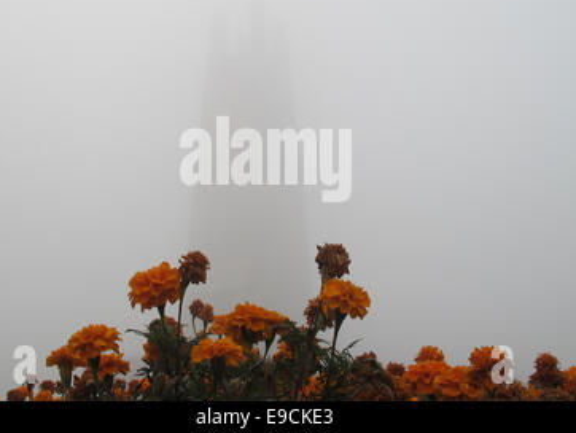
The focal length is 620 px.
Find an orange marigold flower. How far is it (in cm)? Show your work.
Position in the image: (249, 323)
Edges: (212, 325), (287, 319)
Apparent size = √((287 - 212)² + (325 - 319)²) = 75 px
True size ≈ 5.8 cm
Depth = focal length × true size / apparent size = 620 × 5.8 / 75 = 47.9 cm
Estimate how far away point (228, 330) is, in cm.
48.3
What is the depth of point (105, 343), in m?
0.482
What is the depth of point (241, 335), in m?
0.481
